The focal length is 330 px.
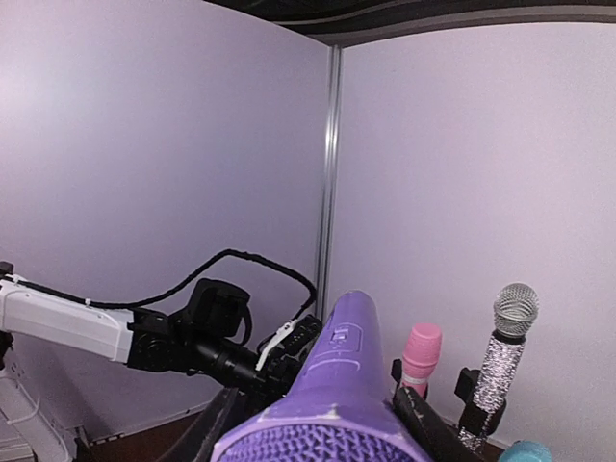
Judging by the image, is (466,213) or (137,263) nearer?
(137,263)

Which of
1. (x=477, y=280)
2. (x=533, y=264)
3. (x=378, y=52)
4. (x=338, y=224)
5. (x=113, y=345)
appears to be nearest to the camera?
(x=113, y=345)

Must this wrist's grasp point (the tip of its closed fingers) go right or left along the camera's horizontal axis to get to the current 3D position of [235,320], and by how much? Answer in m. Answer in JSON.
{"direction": "left", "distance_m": 0.100}

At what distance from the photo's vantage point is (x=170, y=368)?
0.349 metres

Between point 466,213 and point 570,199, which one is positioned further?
point 466,213

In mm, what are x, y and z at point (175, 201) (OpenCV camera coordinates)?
(-277, -55, 622)

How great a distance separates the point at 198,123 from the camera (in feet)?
2.047

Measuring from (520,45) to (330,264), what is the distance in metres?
0.759

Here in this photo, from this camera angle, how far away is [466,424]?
313 mm

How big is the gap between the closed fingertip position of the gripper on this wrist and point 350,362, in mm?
20

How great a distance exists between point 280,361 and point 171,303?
37.3cm

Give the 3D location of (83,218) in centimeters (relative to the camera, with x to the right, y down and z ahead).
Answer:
(-41.7, -1.8, 49.3)

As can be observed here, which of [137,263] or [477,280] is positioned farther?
[477,280]

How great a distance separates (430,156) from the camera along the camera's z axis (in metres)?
0.701

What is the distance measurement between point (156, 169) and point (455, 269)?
662 mm

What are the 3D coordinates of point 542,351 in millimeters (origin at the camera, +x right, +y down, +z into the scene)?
(480, 257, 532)

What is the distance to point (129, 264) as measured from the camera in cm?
57.0

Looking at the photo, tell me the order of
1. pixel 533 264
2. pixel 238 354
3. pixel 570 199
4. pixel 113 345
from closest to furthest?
pixel 113 345, pixel 238 354, pixel 570 199, pixel 533 264

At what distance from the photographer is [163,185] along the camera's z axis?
0.595m

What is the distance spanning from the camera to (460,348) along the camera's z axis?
26.46 inches

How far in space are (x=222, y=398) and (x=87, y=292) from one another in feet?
1.960

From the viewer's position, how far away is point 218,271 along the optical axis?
718mm

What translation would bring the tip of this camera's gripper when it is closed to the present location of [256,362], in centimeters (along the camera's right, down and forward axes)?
(-7.3, 11.6, 29.8)

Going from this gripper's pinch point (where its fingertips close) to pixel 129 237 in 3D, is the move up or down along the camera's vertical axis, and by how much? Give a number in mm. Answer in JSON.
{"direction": "up", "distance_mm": 38}

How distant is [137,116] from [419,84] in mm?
622

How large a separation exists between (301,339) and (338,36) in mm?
805

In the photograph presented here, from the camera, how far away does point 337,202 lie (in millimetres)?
918
